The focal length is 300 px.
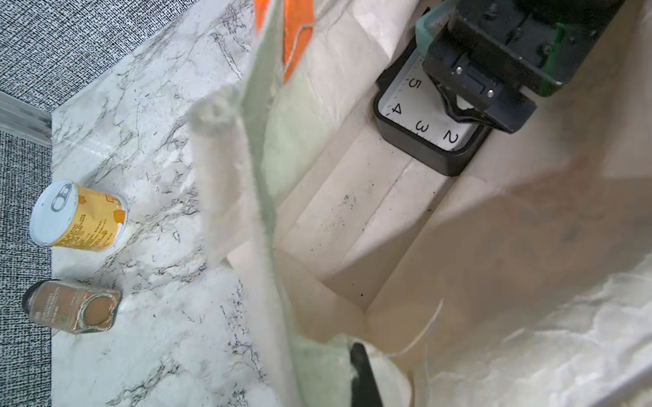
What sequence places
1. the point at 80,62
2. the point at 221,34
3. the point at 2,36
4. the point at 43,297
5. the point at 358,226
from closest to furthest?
the point at 358,226, the point at 43,297, the point at 221,34, the point at 2,36, the point at 80,62

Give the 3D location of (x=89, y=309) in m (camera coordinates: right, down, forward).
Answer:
(-0.255, 0.106, 0.348)

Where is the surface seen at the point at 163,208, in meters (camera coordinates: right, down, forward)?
(-0.201, 0.005, 0.387)

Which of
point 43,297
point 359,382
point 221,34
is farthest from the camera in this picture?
point 221,34

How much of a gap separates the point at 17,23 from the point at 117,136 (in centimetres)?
21.7

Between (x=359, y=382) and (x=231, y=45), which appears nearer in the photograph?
(x=359, y=382)

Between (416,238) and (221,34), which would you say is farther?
(221,34)

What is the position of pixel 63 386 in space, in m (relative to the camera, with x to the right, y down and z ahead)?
(-0.302, 0.197, 0.377)

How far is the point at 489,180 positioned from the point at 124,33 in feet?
1.97

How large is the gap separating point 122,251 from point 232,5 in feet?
1.16

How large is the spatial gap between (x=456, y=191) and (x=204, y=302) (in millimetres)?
276

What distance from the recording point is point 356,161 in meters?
0.30

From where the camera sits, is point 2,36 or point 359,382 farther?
point 2,36

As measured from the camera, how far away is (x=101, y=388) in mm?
358

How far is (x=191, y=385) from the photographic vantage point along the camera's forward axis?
1.039ft

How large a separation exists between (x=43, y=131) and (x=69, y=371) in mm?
415

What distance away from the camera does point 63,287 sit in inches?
14.02

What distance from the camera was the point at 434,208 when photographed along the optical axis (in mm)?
271

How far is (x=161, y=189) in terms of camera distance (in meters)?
0.40

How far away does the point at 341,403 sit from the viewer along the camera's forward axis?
0.240 ft

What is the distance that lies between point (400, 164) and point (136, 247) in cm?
33.2

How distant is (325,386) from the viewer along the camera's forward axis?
0.08 metres

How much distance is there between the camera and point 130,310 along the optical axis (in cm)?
36.9
